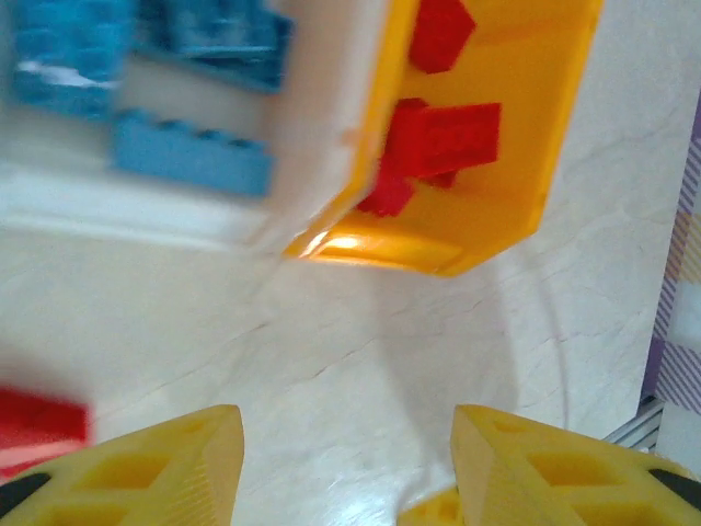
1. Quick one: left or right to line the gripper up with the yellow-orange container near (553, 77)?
Right.
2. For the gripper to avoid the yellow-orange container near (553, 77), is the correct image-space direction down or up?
Down.
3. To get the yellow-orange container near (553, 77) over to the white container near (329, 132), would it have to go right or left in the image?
Left.
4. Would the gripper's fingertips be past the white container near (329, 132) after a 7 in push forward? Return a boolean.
True
